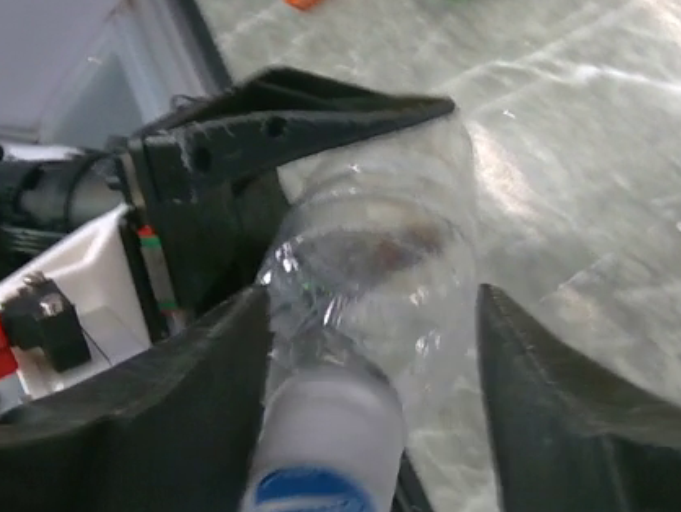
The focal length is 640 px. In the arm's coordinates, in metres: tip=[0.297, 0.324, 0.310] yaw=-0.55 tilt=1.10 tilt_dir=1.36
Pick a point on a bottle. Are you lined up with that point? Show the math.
Bottle: pixel (370, 266)
Going straight down, the gripper lands at: (430, 301)
Offset right in the picture ≈ -0.015 m
Offset up in the picture ≈ 0.009 m
Picture right, in the arm's axes = (cos(yaw), sin(yaw)) = (cos(-0.55), sin(-0.55)) = (0.853, -0.523)
Picture up, in the arm's axes = (-sin(yaw), cos(yaw)) = (0.523, 0.853)
Move = offset right · picture right + offset up · picture up = -0.015 · (0.853, -0.523) + 0.009 · (0.523, 0.853) = (-0.008, 0.016) m
Target = tip + move = (0.297, 0.324) + (-0.008, 0.016) = (0.289, 0.340) m
Distance to move = √((-0.008)² + 0.016²) = 0.018 m
Lined up (within 0.02 m)? 0.018 < 0.02, so yes
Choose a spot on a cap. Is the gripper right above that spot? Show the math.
Cap: pixel (326, 462)
Going straight down, the gripper lands at: (430, 301)
Offset right in the picture ≈ 0.008 m (measured in the arm's xy plane; from this camera angle, the point appears left of the landing spot)
Offset up in the picture ≈ -0.030 m
Picture right, in the arm's axes = (cos(yaw), sin(yaw)) = (cos(-0.55), sin(-0.55)) = (0.853, -0.523)
Picture up, in the arm's axes = (-sin(yaw), cos(yaw)) = (0.523, 0.853)
Move = offset right · picture right + offset up · picture up = 0.008 · (0.853, -0.523) + (-0.030) · (0.523, 0.853) = (-0.009, -0.030) m
Target = tip + move = (0.297, 0.324) + (-0.009, -0.030) = (0.288, 0.294) m
Distance to move = √((-0.009)² + (-0.030)²) = 0.031 m
Lined up (within 0.02 m)? 0.031 ≥ 0.02, so no
